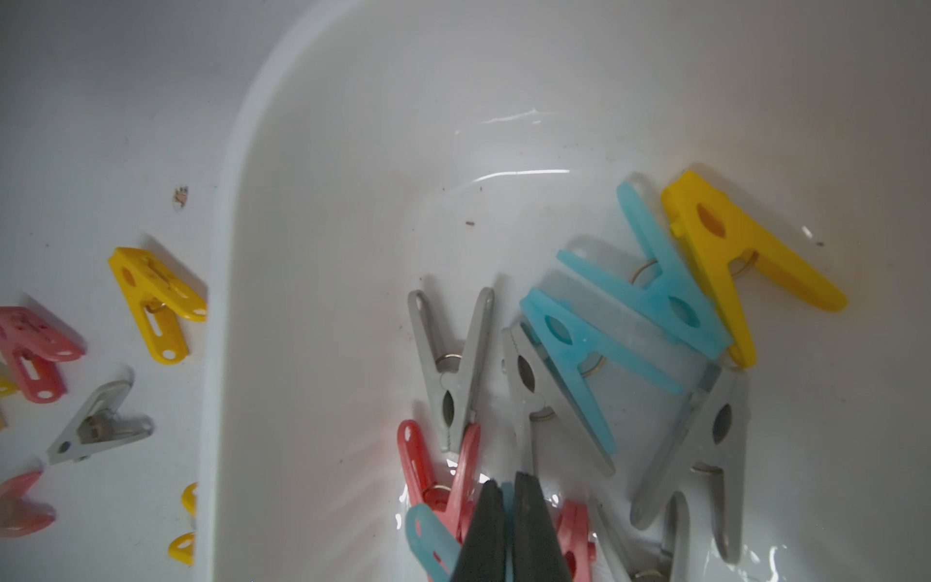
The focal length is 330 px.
### If a robot that mixes up left and right were told to grab the one on the right in this view, which of the yellow clothespin located at (156, 294) or the light blue clothespin located at (670, 301) would it grab? Answer in JSON.
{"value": "the yellow clothespin"}

### Which side edge, left or right, could the light blue clothespin located at (670, 301) reach only after the longer sideways trip? Answer in JSON.
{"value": "left"}

### To push the red clothespin located at (447, 500) toward the yellow clothespin located at (156, 294), should I put my hand on the right or left side of the red clothespin located at (447, 500), as seen from the camera? Answer in JSON.
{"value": "right"}

### In pixel coordinates where y counts downward from the top row, which of the red clothespin located at (447, 500) or the light blue clothespin located at (670, 301) has the smaller y value? Answer in JSON.
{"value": "the light blue clothespin"}

